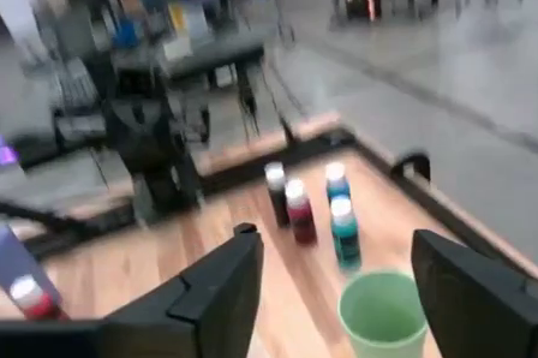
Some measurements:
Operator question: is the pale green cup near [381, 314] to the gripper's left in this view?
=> no
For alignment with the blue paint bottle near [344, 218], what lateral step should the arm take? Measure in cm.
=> Looks like 4.0 cm right.
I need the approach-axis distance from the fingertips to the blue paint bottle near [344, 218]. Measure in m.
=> Roughly 0.335 m.
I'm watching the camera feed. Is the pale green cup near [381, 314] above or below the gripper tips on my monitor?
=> In the camera image, the pale green cup near [381, 314] is below the gripper tips.
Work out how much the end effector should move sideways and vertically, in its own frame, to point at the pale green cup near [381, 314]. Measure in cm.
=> Shift 6.7 cm right and 20.6 cm down.
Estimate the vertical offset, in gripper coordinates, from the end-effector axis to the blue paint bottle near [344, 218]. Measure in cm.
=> It's 15.9 cm down.
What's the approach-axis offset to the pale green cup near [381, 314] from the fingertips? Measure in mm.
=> 218 mm along the approach axis.
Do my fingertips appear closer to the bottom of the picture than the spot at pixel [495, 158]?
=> Yes.
